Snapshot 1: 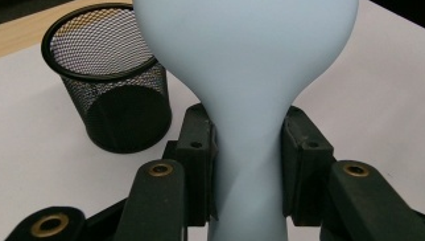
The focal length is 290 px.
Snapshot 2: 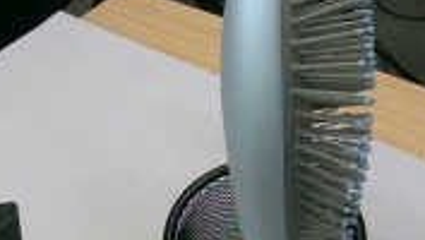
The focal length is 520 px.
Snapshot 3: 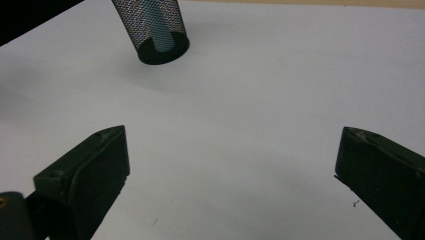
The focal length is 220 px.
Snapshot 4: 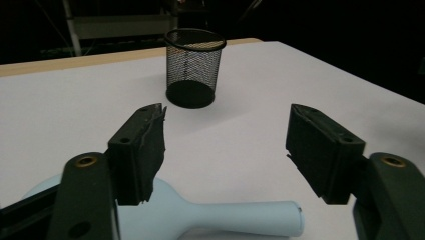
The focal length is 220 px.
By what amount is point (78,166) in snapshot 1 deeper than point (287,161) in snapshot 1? 0.166 m.
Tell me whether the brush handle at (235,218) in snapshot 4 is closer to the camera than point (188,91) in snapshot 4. Yes.
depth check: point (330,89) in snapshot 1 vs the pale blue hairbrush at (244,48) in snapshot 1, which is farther Point (330,89) in snapshot 1.
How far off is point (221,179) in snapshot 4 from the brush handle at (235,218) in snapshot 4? 0.066 m.
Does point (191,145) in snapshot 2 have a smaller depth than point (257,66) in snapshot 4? Yes.
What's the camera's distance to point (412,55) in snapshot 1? 0.378 m.
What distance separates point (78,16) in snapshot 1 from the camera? 0.233 m.
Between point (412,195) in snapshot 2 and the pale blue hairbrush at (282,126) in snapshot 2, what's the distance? 0.248 m.
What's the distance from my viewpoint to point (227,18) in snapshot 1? 0.080 m.
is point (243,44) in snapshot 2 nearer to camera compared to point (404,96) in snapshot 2 Yes.
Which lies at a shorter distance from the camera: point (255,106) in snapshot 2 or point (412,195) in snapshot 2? Point (255,106) in snapshot 2.
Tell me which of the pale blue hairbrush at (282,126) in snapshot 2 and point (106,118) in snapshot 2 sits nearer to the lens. The pale blue hairbrush at (282,126) in snapshot 2.
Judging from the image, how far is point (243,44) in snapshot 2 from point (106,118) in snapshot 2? 0.325 m.
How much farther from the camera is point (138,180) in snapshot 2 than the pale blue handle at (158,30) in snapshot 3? 0.104 m.
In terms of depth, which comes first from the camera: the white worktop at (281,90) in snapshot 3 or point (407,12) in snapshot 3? The white worktop at (281,90) in snapshot 3.
